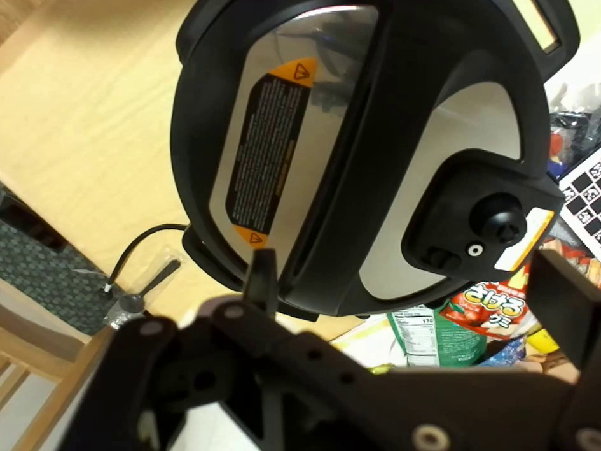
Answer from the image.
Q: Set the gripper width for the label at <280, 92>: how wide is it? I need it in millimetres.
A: 35 millimetres.
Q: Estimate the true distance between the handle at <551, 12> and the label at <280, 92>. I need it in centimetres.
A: 17.8 centimetres.
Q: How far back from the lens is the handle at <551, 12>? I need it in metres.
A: 0.293 metres.
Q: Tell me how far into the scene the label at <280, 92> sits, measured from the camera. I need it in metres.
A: 0.284 metres.
